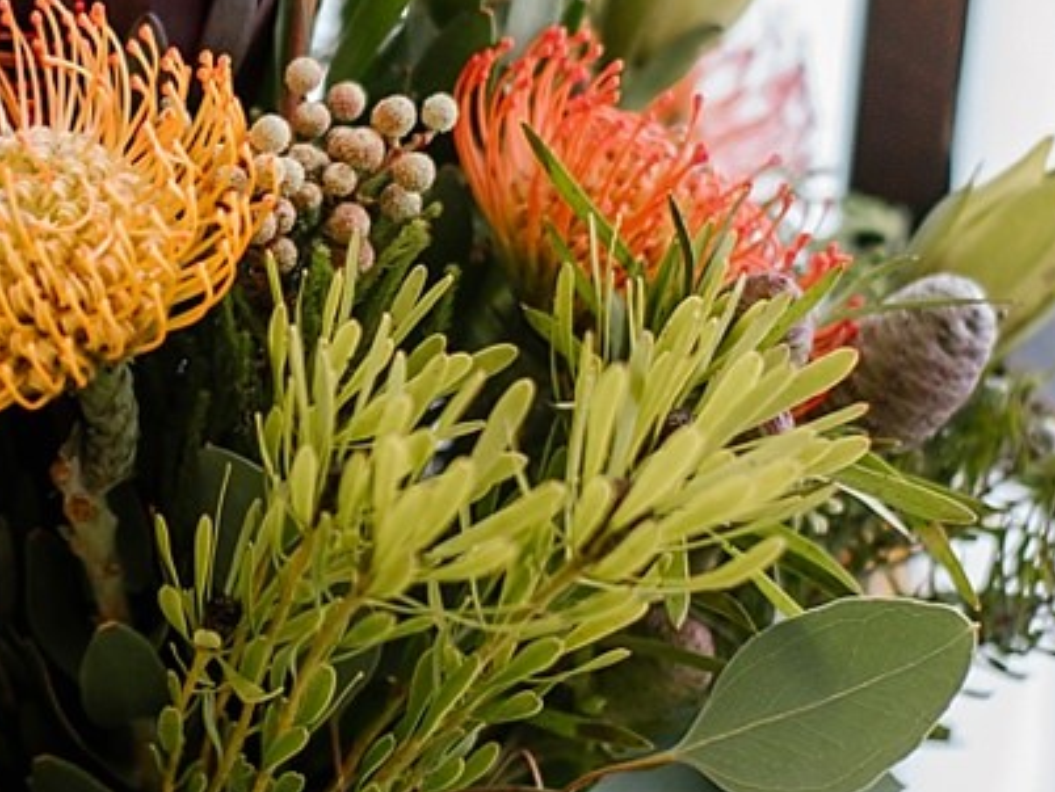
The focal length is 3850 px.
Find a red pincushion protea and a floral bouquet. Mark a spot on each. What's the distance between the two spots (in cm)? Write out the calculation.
Red pincushion protea: pixel (610, 174), depth ≈ 66.9 cm
Floral bouquet: pixel (101, 481), depth ≈ 66.0 cm
Gap in the image plane ≈ 10.3 cm
Depth gap = 66.9 - 66.0 = 0.9 cm
Straight-line distance = √(gap in the image plane² + depth gap²) = √(10.3² + 0.9²) = 10.3 cm
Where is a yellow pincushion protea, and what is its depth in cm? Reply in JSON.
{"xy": [17, 221], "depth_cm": 60.9}
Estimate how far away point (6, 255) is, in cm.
61.0
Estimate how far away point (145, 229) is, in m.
0.616
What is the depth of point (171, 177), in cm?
63.0
